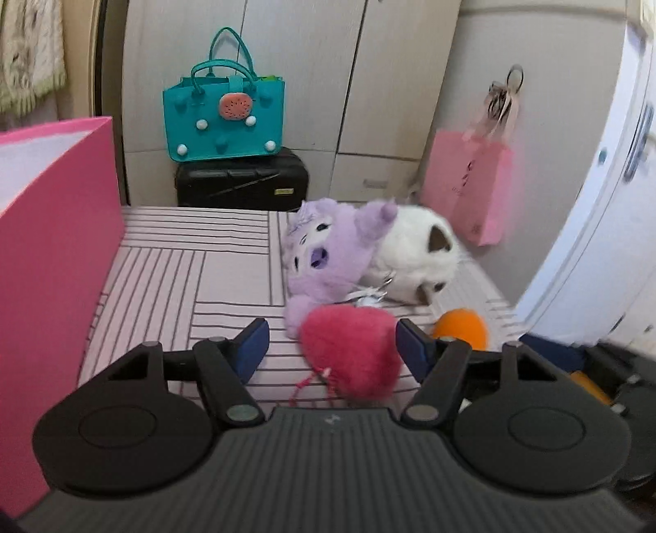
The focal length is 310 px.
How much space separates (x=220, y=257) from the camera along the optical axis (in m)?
0.25

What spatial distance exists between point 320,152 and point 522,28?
2.560 ft

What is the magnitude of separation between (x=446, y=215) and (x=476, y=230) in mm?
138

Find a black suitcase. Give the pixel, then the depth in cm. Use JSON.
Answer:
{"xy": [242, 185], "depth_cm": 73.0}

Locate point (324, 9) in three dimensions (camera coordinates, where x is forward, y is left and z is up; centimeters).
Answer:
(68.5, 1.9, 71.2)

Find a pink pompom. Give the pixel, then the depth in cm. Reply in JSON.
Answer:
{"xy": [353, 349], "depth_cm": 16.0}

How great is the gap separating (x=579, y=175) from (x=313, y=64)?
0.78 meters

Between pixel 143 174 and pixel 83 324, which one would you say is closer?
pixel 83 324

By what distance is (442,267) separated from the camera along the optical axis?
8.15 inches

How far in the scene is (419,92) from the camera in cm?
93.3

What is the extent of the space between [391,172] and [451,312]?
98.6 cm

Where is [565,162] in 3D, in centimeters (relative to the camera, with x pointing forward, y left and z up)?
(51.8, -53.0, 20.5)

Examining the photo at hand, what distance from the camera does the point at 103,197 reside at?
7.19 inches

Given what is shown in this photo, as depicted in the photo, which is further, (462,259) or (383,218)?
(462,259)

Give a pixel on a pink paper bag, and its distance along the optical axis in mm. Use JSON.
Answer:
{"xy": [472, 185], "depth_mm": 750}

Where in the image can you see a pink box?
[49,254]

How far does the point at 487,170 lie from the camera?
68.8 centimetres

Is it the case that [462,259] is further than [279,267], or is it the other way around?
[462,259]

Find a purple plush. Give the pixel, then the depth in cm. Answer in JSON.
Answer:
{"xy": [328, 254], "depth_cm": 19.7}

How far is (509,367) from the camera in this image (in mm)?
74

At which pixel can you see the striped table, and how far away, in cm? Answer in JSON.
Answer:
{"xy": [230, 279], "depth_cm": 22.8}

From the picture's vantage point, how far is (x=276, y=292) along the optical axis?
9.01 inches

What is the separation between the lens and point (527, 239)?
2.120 ft
